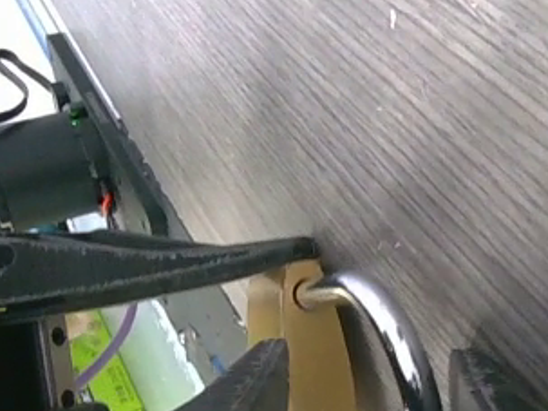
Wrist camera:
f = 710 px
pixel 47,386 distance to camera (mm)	221
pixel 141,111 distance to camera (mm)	360
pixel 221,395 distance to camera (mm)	110
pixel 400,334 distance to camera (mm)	160
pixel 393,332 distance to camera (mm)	162
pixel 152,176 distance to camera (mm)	380
